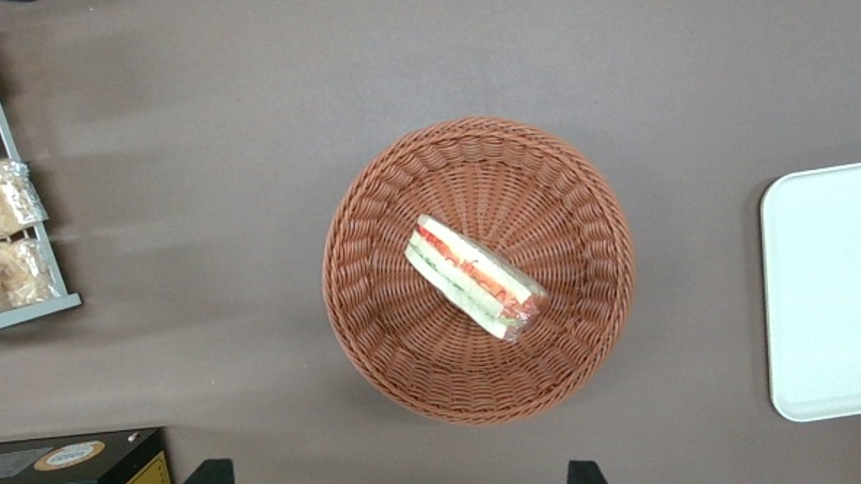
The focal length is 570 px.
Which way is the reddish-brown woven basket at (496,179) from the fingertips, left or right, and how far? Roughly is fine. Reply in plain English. Should be 6 cm to the right.
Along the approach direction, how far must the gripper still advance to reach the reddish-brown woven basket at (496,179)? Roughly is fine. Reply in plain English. Around 41 cm forward.
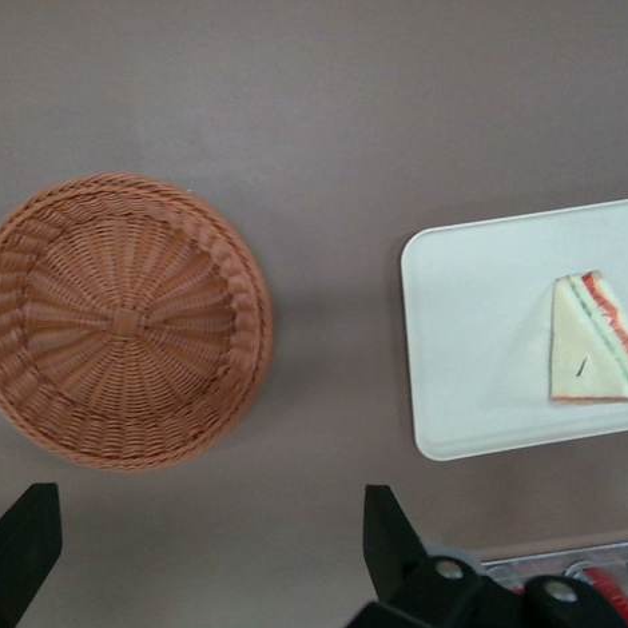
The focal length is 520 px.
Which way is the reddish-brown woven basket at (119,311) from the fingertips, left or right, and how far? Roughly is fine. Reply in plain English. Should be 12 cm to the left.
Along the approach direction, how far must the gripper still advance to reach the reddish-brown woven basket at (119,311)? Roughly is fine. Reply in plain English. Around 38 cm forward.
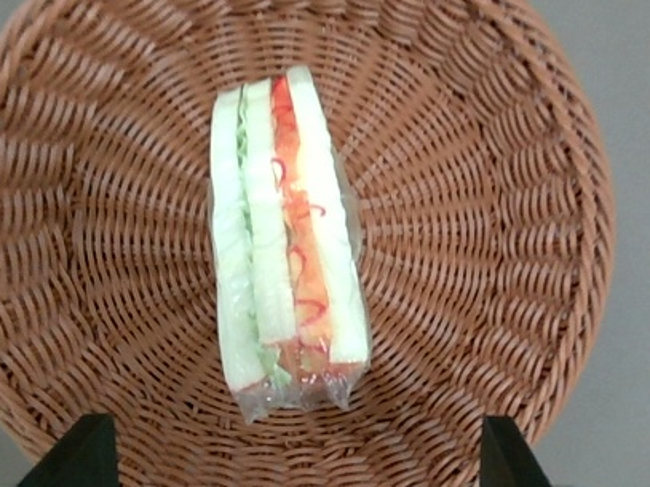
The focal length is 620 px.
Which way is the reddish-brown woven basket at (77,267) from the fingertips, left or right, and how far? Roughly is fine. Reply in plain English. Should be 12 cm to the left.
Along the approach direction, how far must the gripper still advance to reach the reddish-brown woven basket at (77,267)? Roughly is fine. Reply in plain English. Around 15 cm forward.
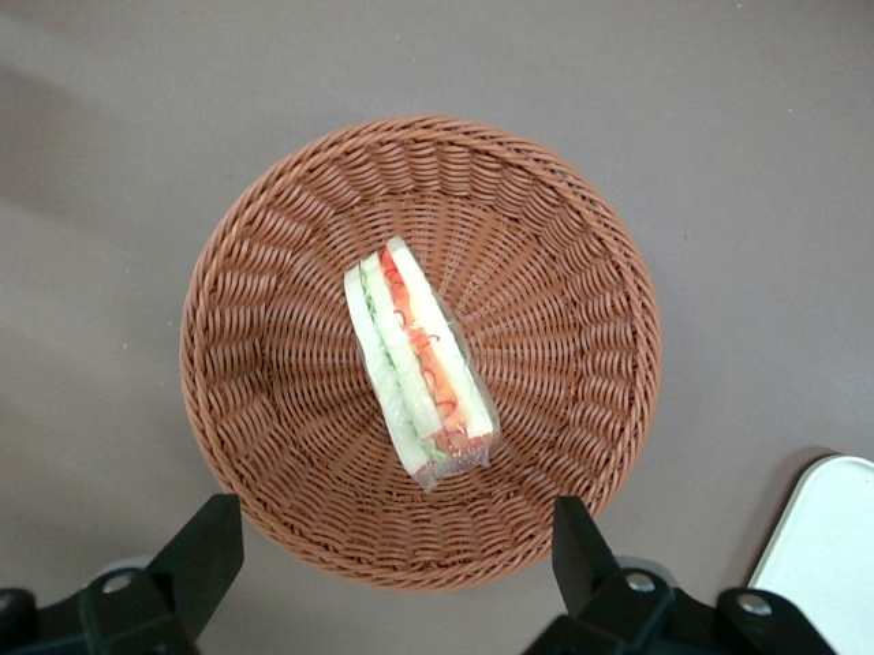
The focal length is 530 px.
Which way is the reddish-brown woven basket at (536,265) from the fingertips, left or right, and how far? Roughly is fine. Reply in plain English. Should be 8 cm to the right.
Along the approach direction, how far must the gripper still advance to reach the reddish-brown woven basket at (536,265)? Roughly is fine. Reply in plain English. Around 20 cm forward.
